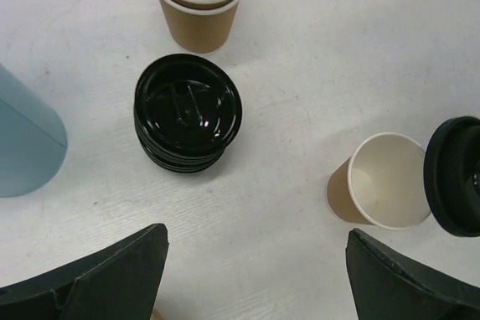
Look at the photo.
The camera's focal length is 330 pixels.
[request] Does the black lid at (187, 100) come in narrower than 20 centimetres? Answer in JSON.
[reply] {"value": true}
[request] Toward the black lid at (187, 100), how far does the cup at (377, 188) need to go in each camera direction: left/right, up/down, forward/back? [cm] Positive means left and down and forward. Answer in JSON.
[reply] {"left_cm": 19.6, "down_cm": -7.1, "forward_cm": -10.6}
